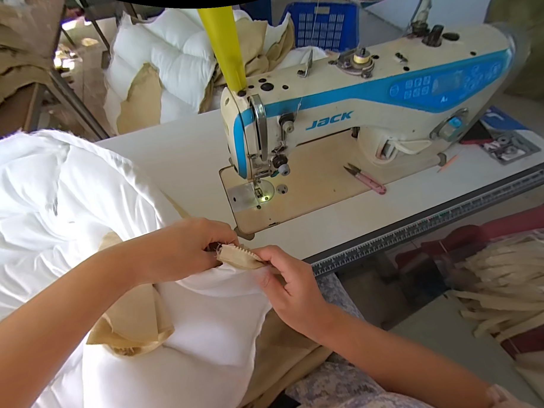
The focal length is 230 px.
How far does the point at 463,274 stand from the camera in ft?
2.014

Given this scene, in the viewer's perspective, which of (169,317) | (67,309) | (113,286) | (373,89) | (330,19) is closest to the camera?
(67,309)

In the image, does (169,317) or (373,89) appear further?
(373,89)

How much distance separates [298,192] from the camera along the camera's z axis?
48.0cm

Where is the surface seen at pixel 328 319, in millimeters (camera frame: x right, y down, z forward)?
(66, 136, 268)

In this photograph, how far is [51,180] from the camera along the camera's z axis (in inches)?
13.37

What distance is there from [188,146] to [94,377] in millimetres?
644

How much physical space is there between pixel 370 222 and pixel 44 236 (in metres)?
0.580

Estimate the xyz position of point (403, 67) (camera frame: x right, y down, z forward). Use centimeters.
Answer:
(18.7, -19.4, 32.5)

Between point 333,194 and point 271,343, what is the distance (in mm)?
314

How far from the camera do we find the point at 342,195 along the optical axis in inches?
18.49

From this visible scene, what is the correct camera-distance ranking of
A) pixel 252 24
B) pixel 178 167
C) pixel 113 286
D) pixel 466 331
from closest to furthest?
pixel 113 286
pixel 466 331
pixel 252 24
pixel 178 167

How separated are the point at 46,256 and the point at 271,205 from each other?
37.9cm

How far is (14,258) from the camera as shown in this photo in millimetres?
369

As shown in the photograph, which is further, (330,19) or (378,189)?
(330,19)

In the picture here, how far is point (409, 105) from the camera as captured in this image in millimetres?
346

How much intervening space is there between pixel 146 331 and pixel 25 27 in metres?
1.756

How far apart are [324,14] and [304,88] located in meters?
2.087

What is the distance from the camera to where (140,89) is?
0.718 metres

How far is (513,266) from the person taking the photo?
0.530 metres

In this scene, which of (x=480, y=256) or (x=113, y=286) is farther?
(x=480, y=256)

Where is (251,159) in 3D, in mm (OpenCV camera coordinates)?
(-31, -69, 355)

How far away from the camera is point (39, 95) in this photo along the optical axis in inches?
30.24
